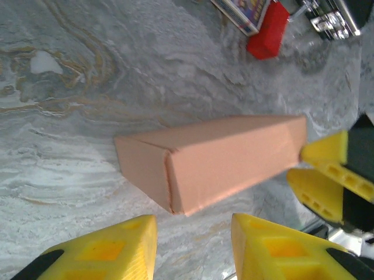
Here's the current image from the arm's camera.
Estimate how much forward motion is left before the fingertips come level with the box at <216, 160>. (in cm) No need to be exact. Number only.
6

left or right of the gripper, the box at <216, 160>?
right

